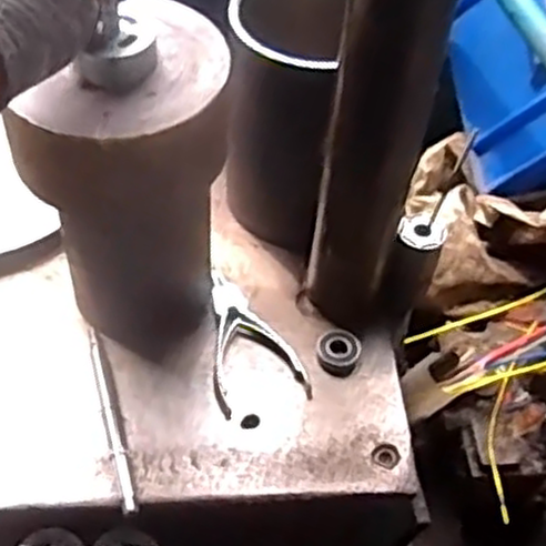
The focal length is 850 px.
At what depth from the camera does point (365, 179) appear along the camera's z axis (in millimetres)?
598

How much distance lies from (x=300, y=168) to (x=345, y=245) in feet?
0.223

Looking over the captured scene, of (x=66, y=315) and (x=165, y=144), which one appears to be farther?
(x=66, y=315)

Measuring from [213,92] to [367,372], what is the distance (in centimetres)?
25.6

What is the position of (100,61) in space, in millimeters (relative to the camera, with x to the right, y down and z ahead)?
(-104, -126, 523)

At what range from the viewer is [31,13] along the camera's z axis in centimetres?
40.8

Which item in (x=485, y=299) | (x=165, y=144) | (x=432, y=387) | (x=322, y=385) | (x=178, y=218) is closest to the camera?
(x=165, y=144)

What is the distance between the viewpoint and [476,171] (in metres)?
0.900

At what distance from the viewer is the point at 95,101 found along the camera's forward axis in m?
0.523

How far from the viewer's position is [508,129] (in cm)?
87.8

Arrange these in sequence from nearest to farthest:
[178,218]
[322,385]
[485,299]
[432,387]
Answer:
[178,218] → [322,385] → [432,387] → [485,299]

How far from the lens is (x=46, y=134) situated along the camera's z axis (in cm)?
51.2

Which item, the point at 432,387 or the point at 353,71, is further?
the point at 432,387

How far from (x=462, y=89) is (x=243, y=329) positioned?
426mm

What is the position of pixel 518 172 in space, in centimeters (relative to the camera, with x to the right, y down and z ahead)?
(24.3, -9.8, 86.5)

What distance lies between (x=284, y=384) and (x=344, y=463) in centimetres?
8.1

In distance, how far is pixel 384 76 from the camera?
53.5 cm

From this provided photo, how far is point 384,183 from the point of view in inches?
23.31

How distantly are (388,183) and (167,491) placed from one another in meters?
0.264

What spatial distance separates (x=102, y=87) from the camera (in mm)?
526

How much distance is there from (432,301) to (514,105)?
21.8 centimetres

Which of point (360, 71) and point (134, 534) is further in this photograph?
point (134, 534)

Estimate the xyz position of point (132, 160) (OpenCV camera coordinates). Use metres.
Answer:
(-0.086, -0.068, 0.521)
